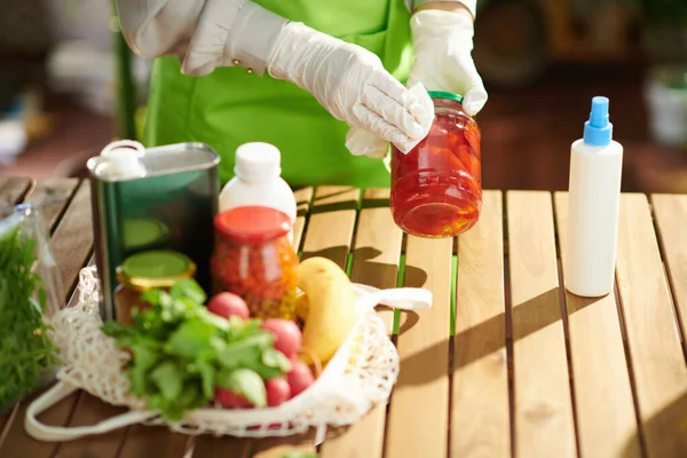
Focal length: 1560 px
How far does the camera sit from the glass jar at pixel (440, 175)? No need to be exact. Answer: That's 5 ft.
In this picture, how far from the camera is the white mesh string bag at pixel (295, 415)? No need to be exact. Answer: Depth: 5 ft.
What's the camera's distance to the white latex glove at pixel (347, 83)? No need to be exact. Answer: 5 ft from the camera.
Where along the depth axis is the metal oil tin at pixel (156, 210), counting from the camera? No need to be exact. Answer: The camera is 5 ft from the metal oil tin at pixel (156, 210).
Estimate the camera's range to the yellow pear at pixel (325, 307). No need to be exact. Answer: The depth is 5 ft.
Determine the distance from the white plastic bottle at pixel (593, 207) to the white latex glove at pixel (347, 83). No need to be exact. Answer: The distance is about 1 ft.
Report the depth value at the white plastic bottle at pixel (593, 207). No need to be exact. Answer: Somewhere near 5 ft.
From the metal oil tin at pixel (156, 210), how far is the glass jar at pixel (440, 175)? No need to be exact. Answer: Somewhere around 1 ft.
